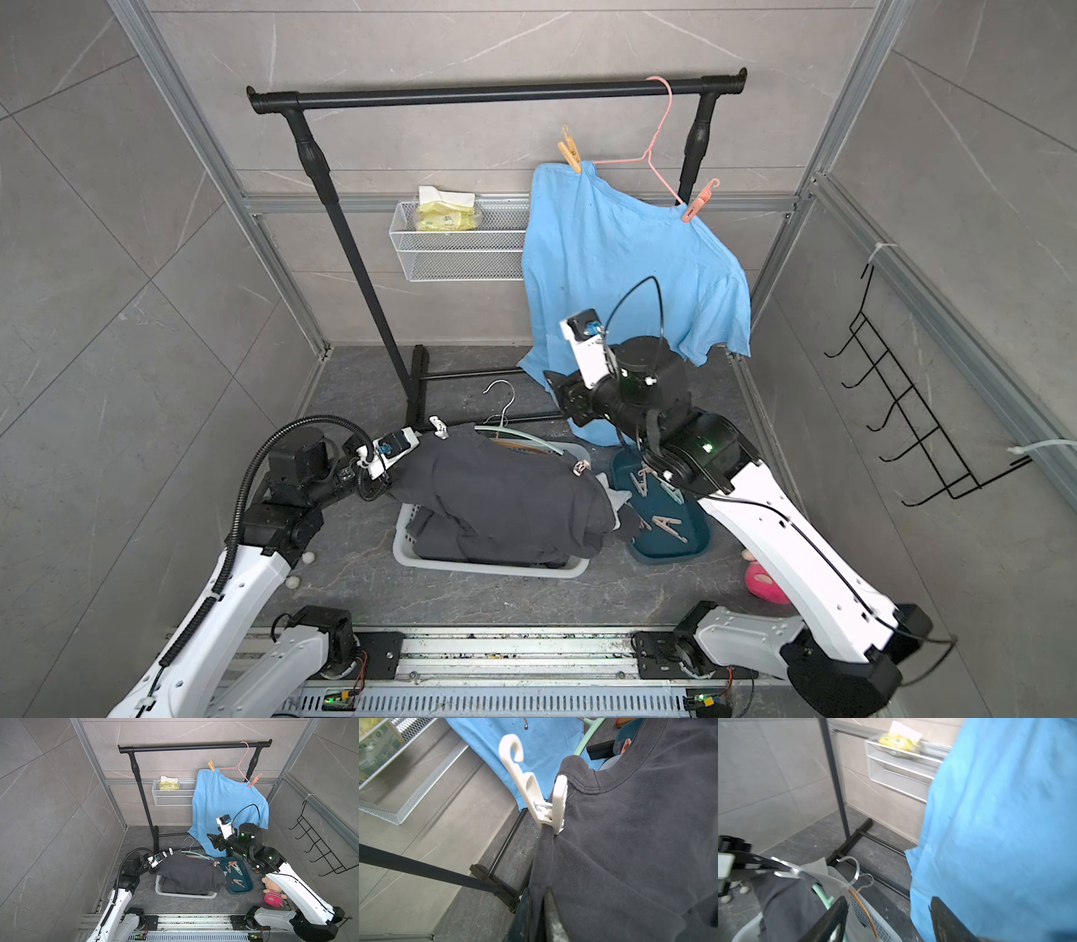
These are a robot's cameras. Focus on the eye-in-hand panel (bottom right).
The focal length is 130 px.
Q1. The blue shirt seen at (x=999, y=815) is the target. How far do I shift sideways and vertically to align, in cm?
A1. right 21.8 cm / up 0.1 cm

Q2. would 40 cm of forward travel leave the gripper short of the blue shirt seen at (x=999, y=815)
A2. no

